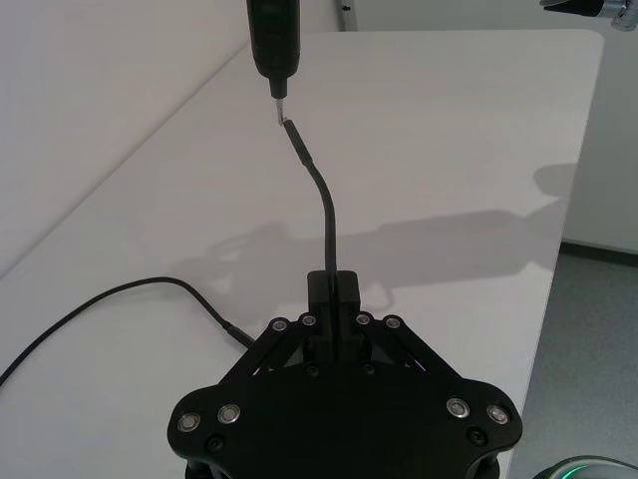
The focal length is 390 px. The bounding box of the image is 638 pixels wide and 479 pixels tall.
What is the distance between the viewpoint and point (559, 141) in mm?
384

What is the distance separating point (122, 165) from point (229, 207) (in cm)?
21.3

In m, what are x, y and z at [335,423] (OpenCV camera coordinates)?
(0.004, 0.044, 0.095)

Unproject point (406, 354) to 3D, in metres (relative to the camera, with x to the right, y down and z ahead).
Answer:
(0.029, 0.037, 0.129)

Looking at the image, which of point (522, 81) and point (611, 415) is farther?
point (611, 415)

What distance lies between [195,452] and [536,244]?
30.3 cm

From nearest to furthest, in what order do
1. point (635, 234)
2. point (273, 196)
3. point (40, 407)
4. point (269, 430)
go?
point (269, 430), point (40, 407), point (273, 196), point (635, 234)

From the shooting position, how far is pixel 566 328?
1.201m

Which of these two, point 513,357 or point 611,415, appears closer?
point 513,357

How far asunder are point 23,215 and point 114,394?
263 mm

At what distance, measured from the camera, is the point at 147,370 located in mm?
297

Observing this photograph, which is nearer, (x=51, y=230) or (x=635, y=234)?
(x=51, y=230)

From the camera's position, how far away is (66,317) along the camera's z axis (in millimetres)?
349

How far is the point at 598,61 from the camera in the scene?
46.5 centimetres

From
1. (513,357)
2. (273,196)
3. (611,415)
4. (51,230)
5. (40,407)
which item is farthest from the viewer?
(611,415)

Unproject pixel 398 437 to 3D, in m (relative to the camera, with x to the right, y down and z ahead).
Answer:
(0.019, 0.046, 0.091)

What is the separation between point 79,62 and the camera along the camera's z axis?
45.4cm

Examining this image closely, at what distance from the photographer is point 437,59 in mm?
539

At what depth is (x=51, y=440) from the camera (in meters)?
0.276

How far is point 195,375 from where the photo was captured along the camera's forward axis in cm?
28.6

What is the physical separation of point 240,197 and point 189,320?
150mm

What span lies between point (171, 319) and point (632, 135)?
1180 millimetres

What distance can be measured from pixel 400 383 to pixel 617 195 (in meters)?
1.323
